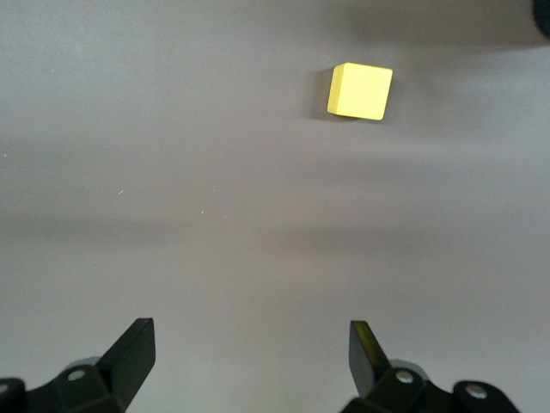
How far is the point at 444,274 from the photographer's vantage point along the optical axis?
46.4cm

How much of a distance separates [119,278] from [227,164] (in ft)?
0.690

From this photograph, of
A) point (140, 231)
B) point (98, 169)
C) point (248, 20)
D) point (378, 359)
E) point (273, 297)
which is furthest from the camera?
point (273, 297)

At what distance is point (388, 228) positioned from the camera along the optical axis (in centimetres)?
43.6

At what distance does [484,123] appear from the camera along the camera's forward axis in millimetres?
400

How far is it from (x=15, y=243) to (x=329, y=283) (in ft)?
1.332

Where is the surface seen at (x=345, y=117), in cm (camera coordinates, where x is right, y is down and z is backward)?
(7.9, -10.5, -38.8)

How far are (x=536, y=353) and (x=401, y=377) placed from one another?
583mm

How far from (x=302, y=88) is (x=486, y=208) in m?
0.289

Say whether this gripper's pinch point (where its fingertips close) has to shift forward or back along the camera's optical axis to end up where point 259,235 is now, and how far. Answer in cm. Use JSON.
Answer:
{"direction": "forward", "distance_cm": 26.4}

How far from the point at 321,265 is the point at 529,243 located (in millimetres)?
292

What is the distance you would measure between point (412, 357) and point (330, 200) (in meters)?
0.291

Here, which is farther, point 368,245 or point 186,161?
point 368,245

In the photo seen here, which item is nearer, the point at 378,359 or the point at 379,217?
the point at 378,359

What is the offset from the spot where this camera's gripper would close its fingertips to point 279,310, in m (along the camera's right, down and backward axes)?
(0.014, 0.083, -0.301)

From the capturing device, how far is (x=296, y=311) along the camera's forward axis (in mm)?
467

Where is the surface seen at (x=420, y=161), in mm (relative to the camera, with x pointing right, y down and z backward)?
(177, -58, -410)

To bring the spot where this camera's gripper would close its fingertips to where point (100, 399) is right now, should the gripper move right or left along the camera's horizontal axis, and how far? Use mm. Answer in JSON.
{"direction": "left", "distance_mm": 40}

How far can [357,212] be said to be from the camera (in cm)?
42.6

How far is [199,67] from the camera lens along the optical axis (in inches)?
14.20

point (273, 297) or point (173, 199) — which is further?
point (273, 297)

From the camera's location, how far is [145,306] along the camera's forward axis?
451 mm

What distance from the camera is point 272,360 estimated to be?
49.2cm

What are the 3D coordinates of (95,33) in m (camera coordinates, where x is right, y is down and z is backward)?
(-0.190, -0.182, -0.344)

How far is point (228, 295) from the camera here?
0.453 m

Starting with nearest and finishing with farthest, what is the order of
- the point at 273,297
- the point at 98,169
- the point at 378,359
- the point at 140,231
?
the point at 378,359 < the point at 98,169 < the point at 140,231 < the point at 273,297

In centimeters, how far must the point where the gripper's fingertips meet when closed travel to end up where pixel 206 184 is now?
26.5
